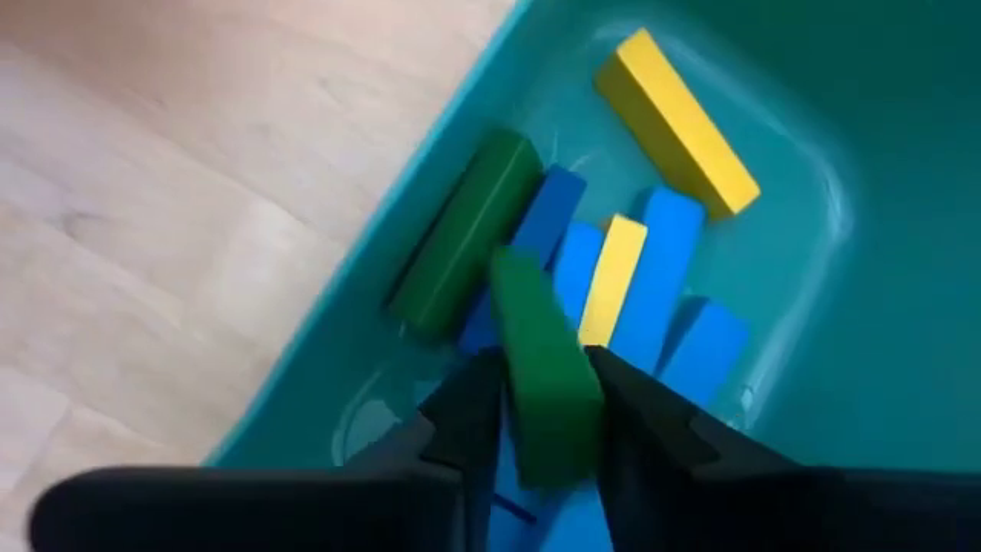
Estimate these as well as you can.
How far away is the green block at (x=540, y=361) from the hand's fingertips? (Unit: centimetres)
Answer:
Something like 1.9 centimetres.
